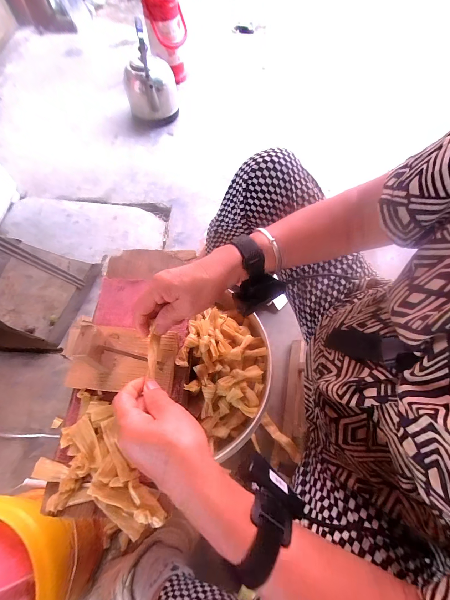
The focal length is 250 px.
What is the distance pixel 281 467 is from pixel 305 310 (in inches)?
15.89

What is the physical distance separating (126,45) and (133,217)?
1.246m

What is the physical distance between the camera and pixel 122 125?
1156 mm

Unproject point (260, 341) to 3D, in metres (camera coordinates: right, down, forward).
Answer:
(0.063, 0.073, 0.436)

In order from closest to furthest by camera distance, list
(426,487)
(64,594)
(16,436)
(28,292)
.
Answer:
(426,487)
(64,594)
(16,436)
(28,292)

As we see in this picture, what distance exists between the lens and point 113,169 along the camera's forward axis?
101.4 cm

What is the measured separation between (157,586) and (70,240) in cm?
91.8

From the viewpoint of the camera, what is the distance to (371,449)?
0.918ft

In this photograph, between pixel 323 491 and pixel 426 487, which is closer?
pixel 426 487

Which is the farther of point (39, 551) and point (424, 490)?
point (39, 551)

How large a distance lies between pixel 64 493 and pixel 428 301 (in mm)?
436

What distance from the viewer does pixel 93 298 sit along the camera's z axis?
79.6 centimetres

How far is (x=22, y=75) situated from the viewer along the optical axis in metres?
1.382

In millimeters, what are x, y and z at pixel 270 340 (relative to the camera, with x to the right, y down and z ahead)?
(136, 121, 740)

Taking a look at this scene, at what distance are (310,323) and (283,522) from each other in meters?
0.306

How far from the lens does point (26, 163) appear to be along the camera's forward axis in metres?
1.089

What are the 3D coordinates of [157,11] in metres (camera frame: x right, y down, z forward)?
(-0.292, -1.248, 1.069)

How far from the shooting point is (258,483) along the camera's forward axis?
0.837 feet

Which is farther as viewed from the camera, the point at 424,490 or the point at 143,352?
the point at 143,352

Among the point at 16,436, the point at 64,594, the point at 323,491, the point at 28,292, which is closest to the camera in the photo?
the point at 323,491

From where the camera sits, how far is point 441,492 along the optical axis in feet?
0.612

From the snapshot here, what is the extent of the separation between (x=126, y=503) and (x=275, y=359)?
19.60 inches

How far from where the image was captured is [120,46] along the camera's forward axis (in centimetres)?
142.4
